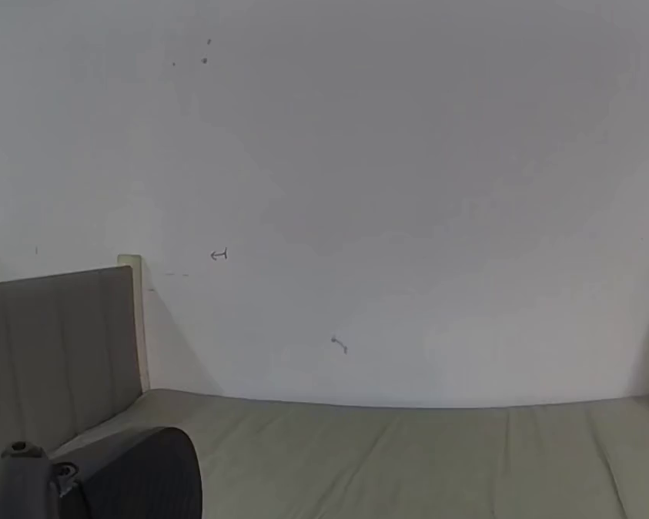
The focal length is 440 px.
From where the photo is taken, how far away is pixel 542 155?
39.56 inches

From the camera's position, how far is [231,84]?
1158 mm

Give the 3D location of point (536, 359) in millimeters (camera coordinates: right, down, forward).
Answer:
(546, 277, 1040)

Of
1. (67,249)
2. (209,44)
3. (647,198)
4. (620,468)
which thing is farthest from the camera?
(67,249)

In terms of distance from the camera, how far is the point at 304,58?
43.78 inches

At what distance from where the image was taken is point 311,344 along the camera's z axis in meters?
1.157

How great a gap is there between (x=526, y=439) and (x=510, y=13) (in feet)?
3.604

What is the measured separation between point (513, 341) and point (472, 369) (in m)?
0.132

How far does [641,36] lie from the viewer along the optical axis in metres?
0.906

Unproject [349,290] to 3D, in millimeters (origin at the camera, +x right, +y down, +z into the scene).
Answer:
(64, 80, 1127)

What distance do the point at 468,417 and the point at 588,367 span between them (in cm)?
36.8

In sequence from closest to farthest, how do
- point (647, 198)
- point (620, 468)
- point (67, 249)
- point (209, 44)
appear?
point (620, 468) → point (647, 198) → point (209, 44) → point (67, 249)

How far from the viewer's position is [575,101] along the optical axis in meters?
0.973

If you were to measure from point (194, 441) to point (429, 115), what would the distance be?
38.06 inches

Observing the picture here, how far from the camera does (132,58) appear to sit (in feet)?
4.003

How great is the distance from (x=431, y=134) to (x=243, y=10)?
66.3 centimetres

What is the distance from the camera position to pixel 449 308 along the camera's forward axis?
3.540 feet

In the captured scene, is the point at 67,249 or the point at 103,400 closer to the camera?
the point at 103,400

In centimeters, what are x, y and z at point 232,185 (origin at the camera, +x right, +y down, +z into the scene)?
(-25.5, -19.5, 117.3)

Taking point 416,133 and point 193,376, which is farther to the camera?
point 193,376

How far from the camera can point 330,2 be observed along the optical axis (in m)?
1.088

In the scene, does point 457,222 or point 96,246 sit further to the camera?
point 96,246

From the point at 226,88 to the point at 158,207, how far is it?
38.3cm
